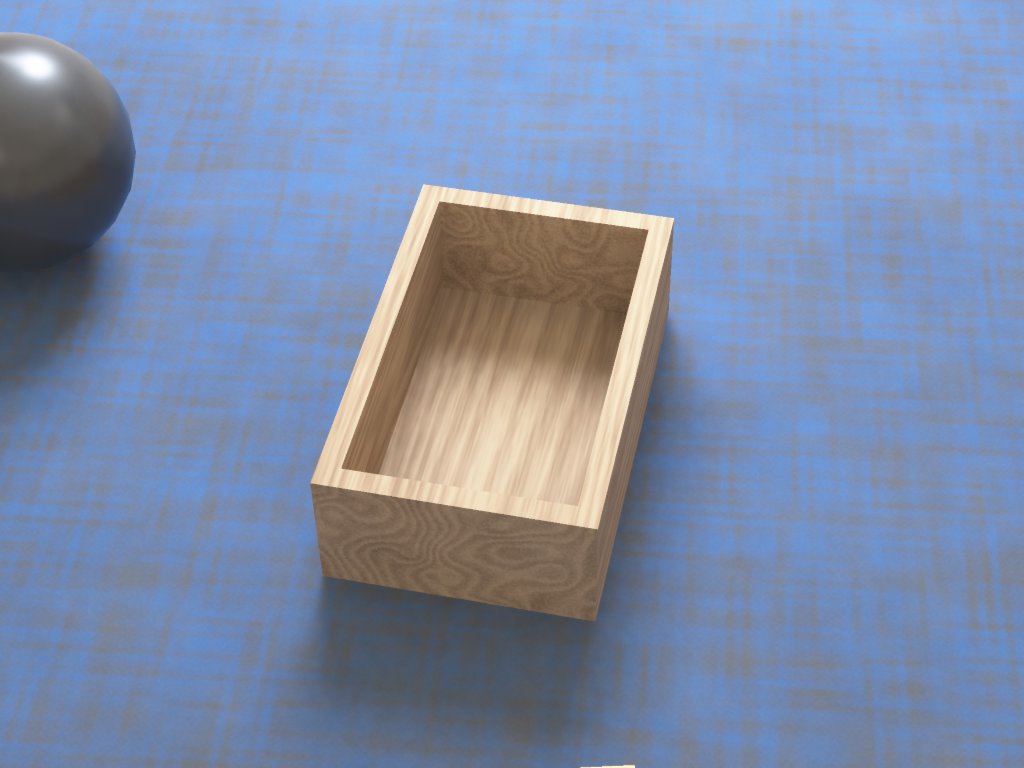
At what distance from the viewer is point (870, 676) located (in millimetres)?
480

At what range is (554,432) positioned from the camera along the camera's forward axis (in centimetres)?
53.1

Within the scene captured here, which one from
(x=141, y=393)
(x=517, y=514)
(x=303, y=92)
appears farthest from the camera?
(x=303, y=92)

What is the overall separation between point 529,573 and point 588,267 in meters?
0.104

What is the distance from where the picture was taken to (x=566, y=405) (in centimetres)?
53.7

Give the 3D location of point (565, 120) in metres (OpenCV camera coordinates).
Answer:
(0.017, -0.082, 0.625)

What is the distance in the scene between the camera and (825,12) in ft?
2.169

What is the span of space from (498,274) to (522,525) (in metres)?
0.110

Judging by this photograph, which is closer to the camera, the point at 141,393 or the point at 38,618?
the point at 38,618

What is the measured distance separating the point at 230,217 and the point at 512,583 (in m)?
0.167

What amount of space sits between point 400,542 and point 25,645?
3.73 inches

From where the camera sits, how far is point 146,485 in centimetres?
52.4

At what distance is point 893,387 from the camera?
544 mm

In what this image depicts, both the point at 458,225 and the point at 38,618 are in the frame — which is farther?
the point at 458,225

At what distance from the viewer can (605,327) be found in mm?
557

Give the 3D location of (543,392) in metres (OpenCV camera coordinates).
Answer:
(0.008, 0.002, 0.541)

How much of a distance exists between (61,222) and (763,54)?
9.22 inches

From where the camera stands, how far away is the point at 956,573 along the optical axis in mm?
500

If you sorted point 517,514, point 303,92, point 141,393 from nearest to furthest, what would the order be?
point 517,514
point 141,393
point 303,92

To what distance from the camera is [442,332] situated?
1.827 ft

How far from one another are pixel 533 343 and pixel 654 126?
104 millimetres

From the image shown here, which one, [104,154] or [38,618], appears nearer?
[38,618]

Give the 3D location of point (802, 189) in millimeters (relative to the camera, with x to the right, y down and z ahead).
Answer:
(87, -58, 601)
